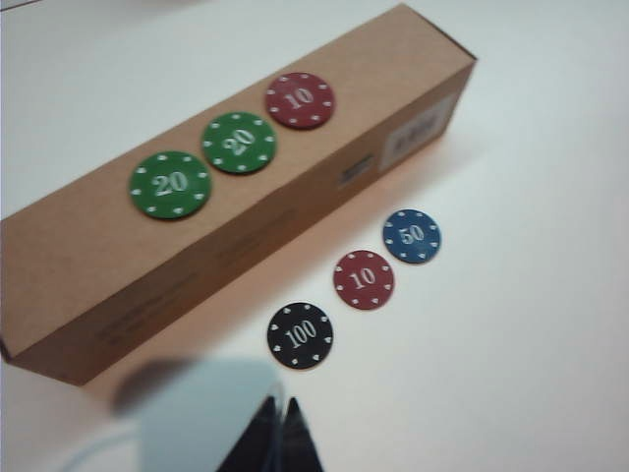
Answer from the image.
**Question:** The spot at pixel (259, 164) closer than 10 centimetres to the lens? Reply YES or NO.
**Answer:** NO.

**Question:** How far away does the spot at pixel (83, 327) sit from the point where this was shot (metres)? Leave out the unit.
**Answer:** 0.199

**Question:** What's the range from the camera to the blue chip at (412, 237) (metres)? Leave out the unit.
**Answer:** 0.291

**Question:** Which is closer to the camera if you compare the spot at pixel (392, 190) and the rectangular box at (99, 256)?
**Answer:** rectangular box at (99, 256)

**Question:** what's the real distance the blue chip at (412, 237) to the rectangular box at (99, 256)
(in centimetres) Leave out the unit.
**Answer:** 18.2

